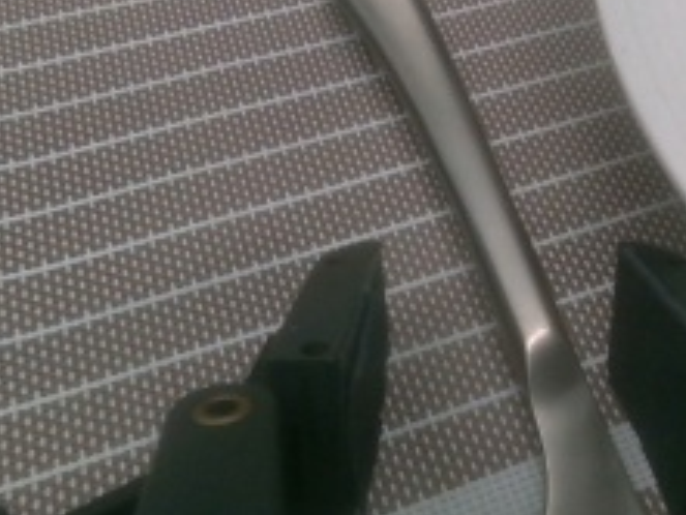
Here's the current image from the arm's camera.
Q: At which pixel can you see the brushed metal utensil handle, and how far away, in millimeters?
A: (507, 255), 125 mm
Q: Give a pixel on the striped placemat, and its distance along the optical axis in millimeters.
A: (131, 193), 141 mm
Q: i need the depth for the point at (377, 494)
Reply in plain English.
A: The point at (377, 494) sits about 112 mm away.
